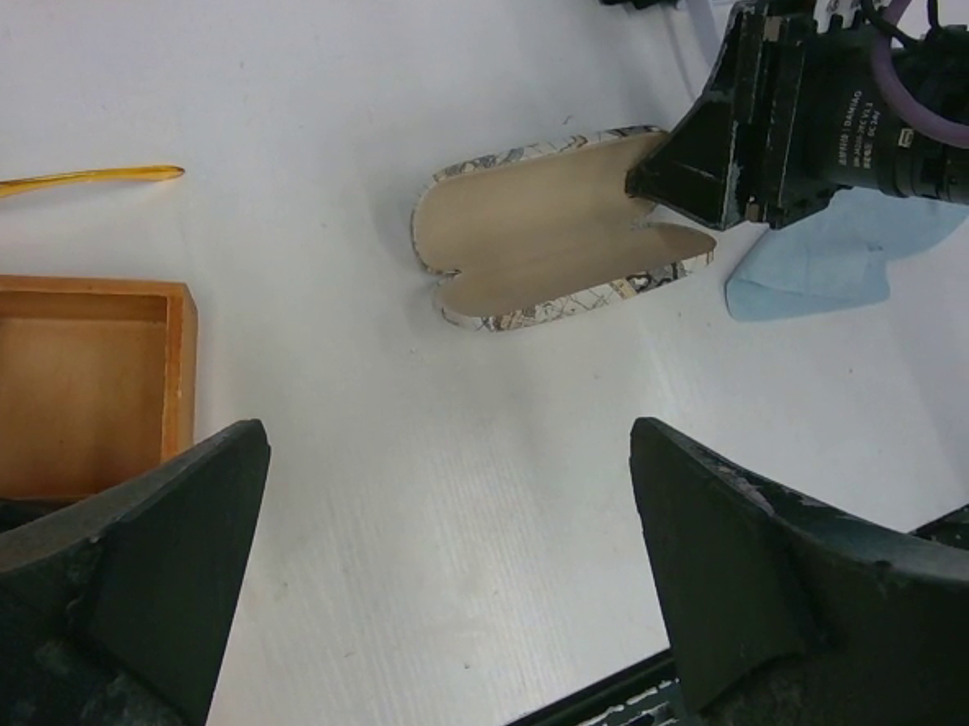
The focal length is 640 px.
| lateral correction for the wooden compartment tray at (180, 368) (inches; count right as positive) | -4.3 |
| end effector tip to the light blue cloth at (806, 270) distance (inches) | 14.1 |
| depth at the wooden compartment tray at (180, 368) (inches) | 10.3 |
